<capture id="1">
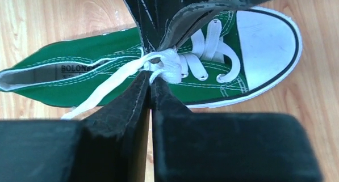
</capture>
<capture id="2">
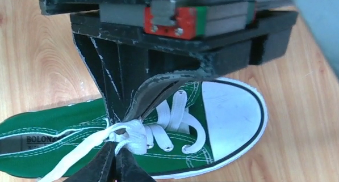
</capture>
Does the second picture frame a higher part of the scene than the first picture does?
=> yes
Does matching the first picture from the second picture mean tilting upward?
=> no
